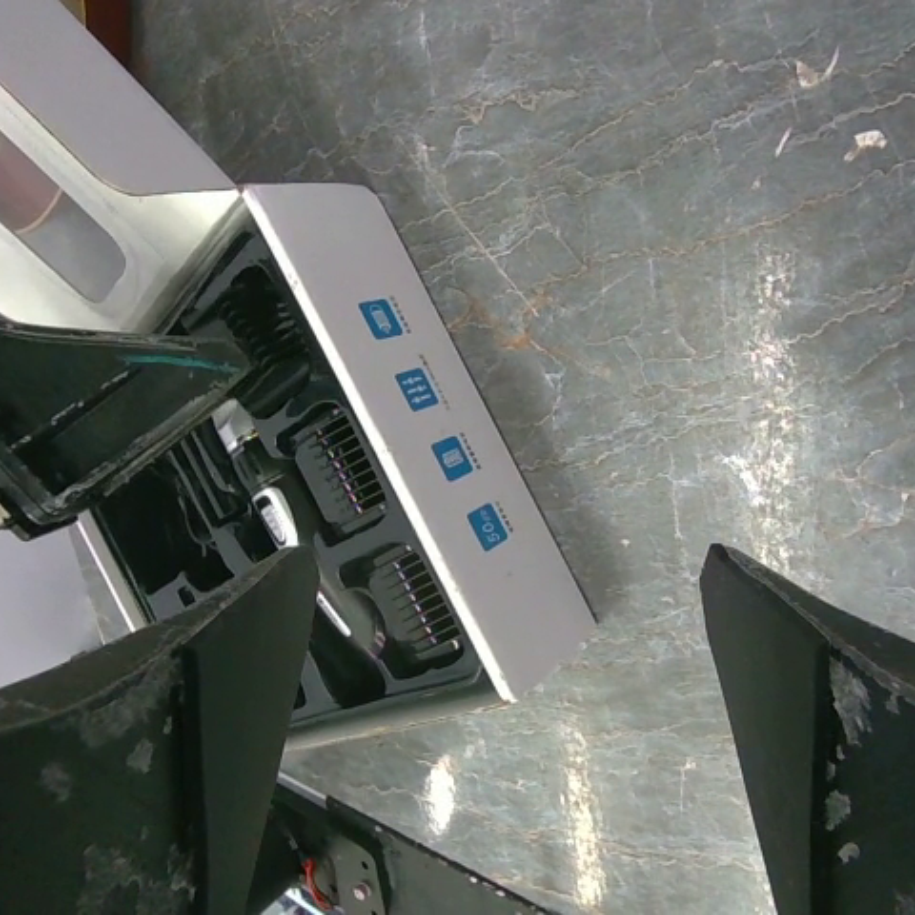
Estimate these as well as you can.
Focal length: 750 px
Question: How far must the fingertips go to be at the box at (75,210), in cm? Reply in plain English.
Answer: Around 26.7 cm to the box at (75,210).

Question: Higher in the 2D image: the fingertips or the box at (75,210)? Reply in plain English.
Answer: The box at (75,210) is higher in the 2D image.

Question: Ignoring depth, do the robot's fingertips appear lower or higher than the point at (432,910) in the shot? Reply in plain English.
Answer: The robot's fingertips are higher in the shot.

